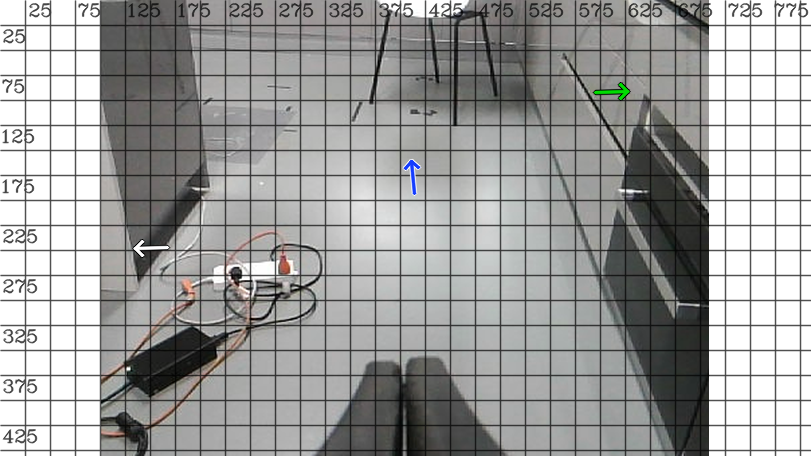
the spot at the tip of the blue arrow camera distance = 2.58m.
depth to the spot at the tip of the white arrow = 1.75m.
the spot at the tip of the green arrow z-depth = 1.55m.
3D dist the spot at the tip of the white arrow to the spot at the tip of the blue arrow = 1.15m.
